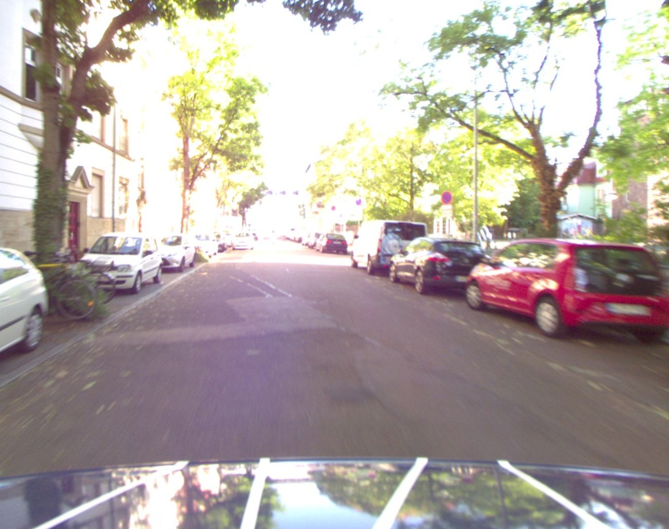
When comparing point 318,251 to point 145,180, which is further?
point 318,251

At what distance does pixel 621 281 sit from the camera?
7.08 m

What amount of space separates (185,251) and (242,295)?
6.79 meters

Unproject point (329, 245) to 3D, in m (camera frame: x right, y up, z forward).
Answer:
(-0.67, 1.35, 31.01)

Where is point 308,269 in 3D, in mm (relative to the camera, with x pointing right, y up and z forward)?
(-1275, -183, 19074)

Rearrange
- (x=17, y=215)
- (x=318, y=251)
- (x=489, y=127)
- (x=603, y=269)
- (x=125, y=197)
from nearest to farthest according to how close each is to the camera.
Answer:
(x=603, y=269) → (x=17, y=215) → (x=489, y=127) → (x=125, y=197) → (x=318, y=251)

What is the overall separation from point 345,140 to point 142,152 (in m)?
20.1

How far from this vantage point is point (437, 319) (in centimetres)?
926

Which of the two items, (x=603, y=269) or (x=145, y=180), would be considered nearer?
(x=603, y=269)

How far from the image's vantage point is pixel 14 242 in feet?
36.7

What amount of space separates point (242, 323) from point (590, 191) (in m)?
63.9

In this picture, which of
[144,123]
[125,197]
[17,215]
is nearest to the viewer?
[17,215]

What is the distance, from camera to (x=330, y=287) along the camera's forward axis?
538 inches

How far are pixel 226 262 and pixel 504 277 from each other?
636 inches

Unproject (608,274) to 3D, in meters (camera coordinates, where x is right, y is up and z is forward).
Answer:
(4.29, -0.11, 8.32)

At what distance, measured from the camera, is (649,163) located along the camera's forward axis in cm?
3168

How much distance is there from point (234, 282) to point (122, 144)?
11.4 meters

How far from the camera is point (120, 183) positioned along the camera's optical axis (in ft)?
66.0

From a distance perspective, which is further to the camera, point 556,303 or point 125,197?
point 125,197

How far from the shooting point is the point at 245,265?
20.9 m

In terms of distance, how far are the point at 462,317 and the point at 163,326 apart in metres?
5.67

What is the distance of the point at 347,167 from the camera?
3484 centimetres

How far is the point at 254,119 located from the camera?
2246 cm
